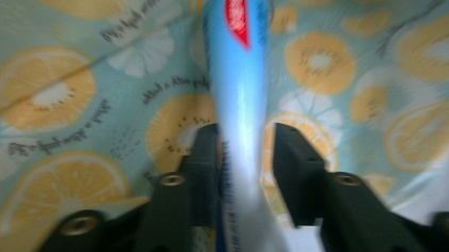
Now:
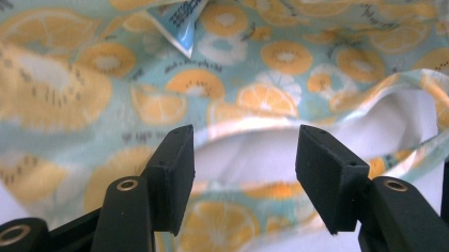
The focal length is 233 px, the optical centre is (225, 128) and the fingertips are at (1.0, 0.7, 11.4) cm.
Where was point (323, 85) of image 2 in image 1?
[373, 108]
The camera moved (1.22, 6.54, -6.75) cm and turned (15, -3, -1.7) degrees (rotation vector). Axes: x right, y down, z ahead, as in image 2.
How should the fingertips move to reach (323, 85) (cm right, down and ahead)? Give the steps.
Match in image 1: (373, 108)
Lens distortion: small
Without the rotation = (373, 108) rotated by (-15, 3, 1.7) degrees = (393, 175)
Parallax in y = 175 − 85 = 90 px
Pixels from centre = 175 − 128 = 47 px
Depth = (focal length × move down − pixels from centre × move ahead) / parallax = (233 × 6.54 − 47 × (-6.75)) / 90 = (1523.82 − (-317.25)) / 90 = 1841.07 / 90 = 20.5 cm
Right of the camera = (x − centre x) × depth / focal length = (323 − 225) × 20.5 / 233 = 8.6 cm
Down from the camera = (y − centre y) × depth / focal length = (85 − 128) × 20.5 / 233 = -3.8 cm
From the fingertips = (right, down, depth) − fingertips = (8.6, -3.8, 20.5) − (1.0, 0.7, 11.4) = (7.6, -4.5, 9.1) cm
Between the fingers? no
